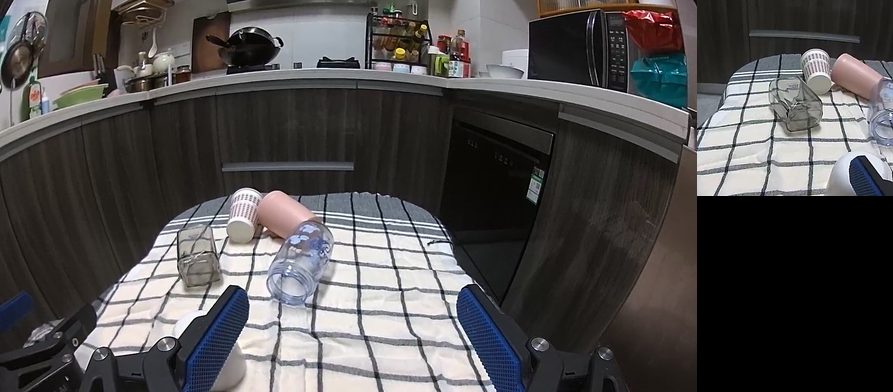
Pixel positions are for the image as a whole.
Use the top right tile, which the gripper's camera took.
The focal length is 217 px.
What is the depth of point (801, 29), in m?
1.074
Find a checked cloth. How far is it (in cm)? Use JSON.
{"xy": [765, 176], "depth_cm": 27.5}
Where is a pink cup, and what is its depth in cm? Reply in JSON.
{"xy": [854, 73], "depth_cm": 43.0}
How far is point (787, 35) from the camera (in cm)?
110.1
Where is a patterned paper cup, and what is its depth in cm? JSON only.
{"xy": [816, 69], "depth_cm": 44.4}
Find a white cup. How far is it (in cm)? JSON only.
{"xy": [842, 195], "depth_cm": 19.4}
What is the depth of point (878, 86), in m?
0.363
